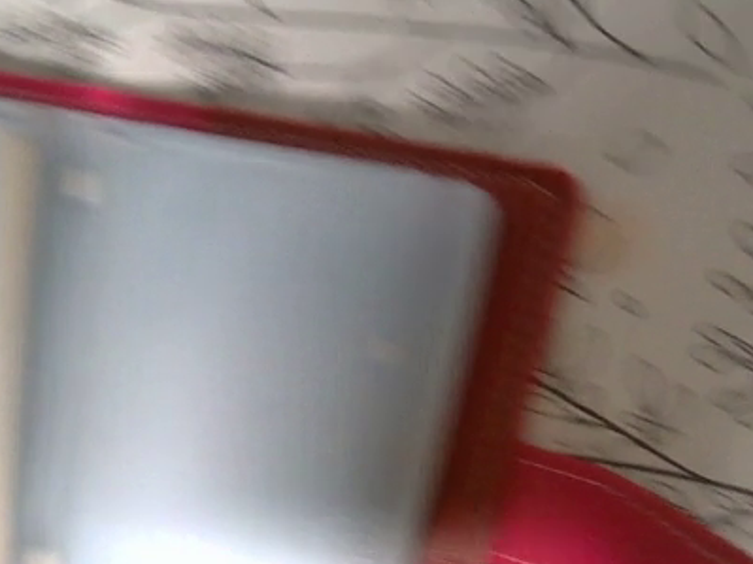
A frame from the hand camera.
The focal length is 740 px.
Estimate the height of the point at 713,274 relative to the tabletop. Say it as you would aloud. Zero centimetres
